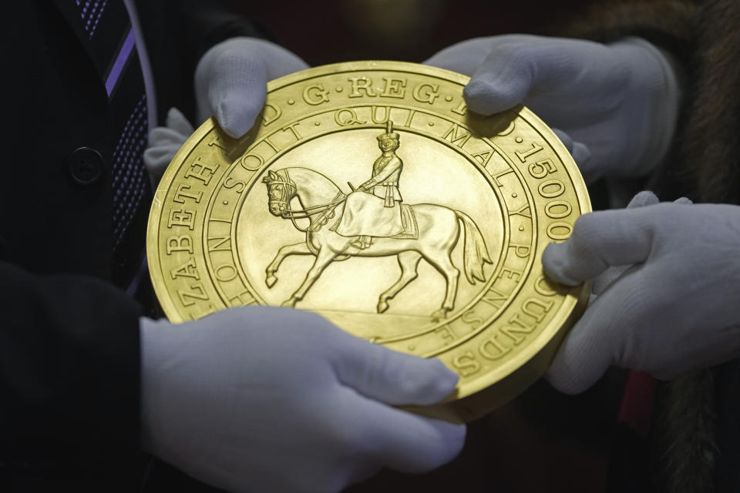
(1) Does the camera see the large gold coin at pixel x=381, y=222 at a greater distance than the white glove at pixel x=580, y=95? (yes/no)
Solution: no
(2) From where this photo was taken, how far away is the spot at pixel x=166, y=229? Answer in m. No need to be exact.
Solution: It's about 0.46 meters away.
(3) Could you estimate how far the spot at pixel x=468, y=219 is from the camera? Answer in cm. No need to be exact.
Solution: 47 centimeters.
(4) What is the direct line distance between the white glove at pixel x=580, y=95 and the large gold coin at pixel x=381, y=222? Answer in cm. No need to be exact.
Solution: I get 16 centimeters.
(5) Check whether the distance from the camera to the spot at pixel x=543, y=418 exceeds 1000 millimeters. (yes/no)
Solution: no
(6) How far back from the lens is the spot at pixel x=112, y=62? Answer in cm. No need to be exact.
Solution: Close to 53 centimeters.
